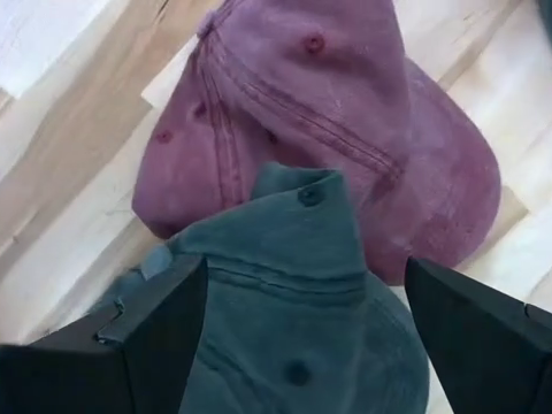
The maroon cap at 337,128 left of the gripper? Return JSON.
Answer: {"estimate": false}
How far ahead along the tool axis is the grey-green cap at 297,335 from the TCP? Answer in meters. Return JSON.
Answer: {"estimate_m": 0.019}
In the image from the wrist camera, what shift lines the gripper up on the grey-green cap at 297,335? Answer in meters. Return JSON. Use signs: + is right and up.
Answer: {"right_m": -0.004, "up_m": -0.037}
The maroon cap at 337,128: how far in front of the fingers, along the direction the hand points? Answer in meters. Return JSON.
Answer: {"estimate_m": 0.081}
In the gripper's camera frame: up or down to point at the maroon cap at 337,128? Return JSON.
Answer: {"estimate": "up"}
